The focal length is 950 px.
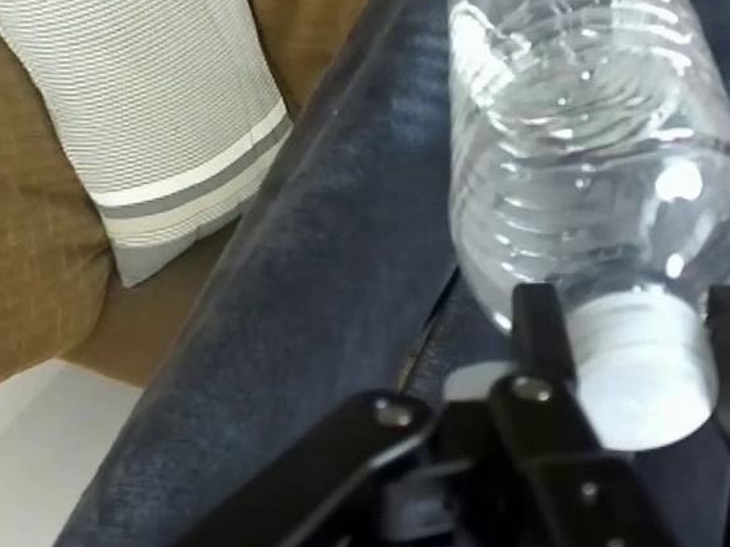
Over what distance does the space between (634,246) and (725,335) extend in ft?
0.08

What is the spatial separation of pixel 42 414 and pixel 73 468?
0.15m

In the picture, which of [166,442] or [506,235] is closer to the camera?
[506,235]

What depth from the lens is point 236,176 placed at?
130.1 cm

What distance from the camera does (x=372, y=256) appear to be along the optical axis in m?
0.25

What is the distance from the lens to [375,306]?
0.24 meters

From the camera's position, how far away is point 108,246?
1.30m

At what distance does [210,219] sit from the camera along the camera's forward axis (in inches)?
52.41

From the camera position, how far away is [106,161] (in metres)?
1.19

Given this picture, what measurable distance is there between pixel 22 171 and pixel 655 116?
1087mm

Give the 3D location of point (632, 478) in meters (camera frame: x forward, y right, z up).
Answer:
(0.099, 0.028, -0.022)

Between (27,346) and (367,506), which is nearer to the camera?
(367,506)

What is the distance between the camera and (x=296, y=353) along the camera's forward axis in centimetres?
23.8

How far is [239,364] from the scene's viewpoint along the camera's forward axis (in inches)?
9.36

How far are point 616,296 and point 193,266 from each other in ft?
4.12

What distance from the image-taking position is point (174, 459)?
0.746 ft

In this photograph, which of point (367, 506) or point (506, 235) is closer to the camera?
point (367, 506)

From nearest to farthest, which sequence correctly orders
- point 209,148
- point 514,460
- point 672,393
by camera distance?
point 514,460, point 672,393, point 209,148

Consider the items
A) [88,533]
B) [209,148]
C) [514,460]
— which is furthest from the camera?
[209,148]

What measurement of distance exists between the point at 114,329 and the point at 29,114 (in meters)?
0.34

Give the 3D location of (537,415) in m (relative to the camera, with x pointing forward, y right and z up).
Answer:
(0.121, 0.022, -0.018)

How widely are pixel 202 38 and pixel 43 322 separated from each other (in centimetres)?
42.9

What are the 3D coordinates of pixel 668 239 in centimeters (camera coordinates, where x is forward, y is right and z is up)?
(16.6, 5.4, 0.6)
